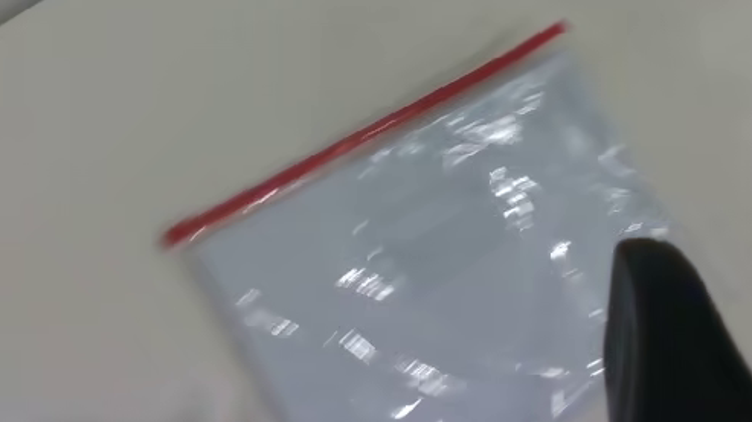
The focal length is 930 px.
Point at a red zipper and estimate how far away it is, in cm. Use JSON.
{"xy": [365, 131], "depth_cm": 63.1}
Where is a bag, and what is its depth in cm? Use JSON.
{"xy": [424, 281], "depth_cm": 60.6}
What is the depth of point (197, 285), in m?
0.57
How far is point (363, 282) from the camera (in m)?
0.60
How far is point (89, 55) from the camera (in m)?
0.61
